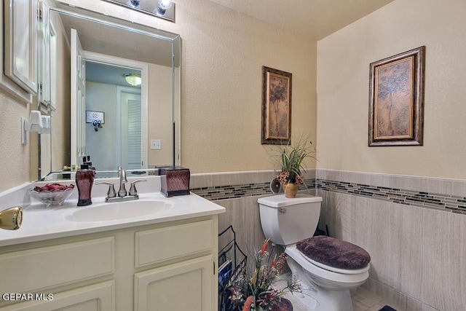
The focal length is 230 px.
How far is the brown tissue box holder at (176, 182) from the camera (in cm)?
138.5
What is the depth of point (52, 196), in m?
1.071
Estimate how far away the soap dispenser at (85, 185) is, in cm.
115.7
